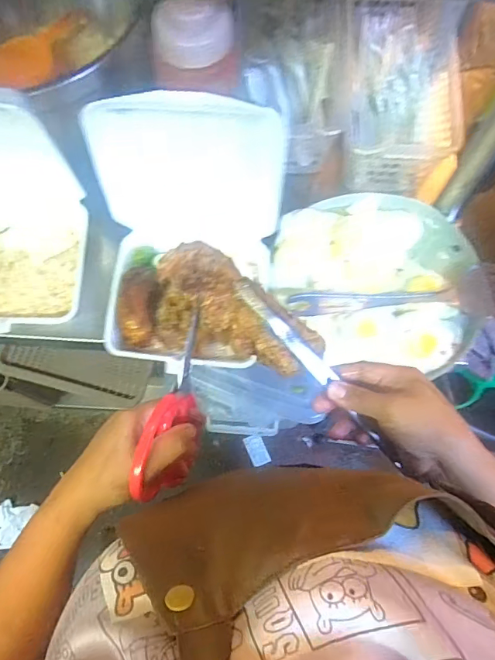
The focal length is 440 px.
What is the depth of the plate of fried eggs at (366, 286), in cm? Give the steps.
Endpoints: (268, 286), (486, 286)
Real size ≈ 26.7 cm
Size in pixels = 486 - 268 = 218 px
Depth = focal length · real size / size in pixels = 440 · 26.7 / 218 = 53.9 cm
